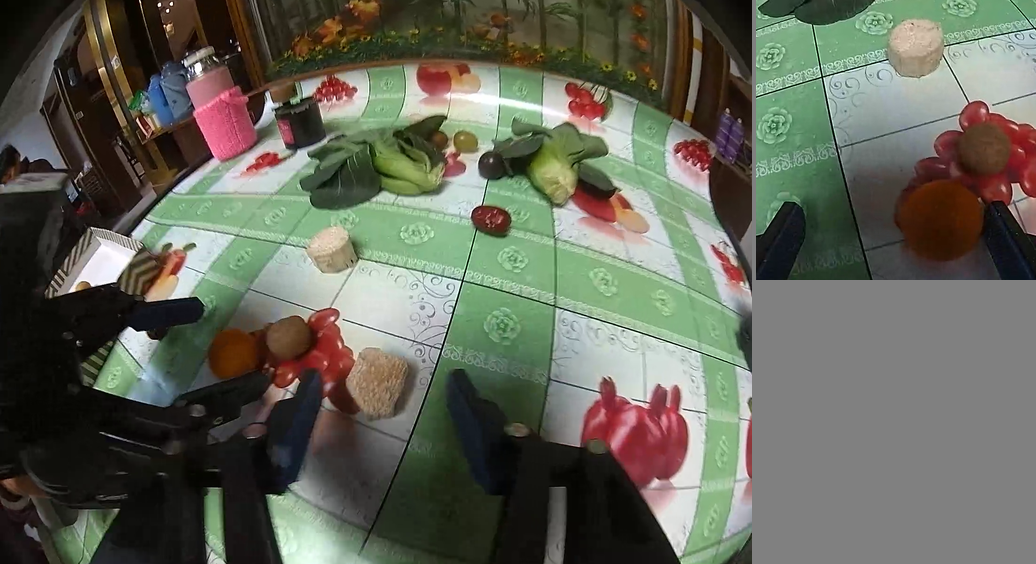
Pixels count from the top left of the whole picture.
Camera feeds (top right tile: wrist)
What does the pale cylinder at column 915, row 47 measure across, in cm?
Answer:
2.8 cm, roughly.
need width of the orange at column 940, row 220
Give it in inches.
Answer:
About 1.2 in.
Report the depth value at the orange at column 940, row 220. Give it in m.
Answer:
I'd estimate 0.099 m.
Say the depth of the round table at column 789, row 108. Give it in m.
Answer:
The camera is 0.154 m from the round table at column 789, row 108.
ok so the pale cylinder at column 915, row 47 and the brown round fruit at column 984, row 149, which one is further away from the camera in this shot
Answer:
Probably the pale cylinder.
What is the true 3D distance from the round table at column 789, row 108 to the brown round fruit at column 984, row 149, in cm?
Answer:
It comes to 10.0 cm.
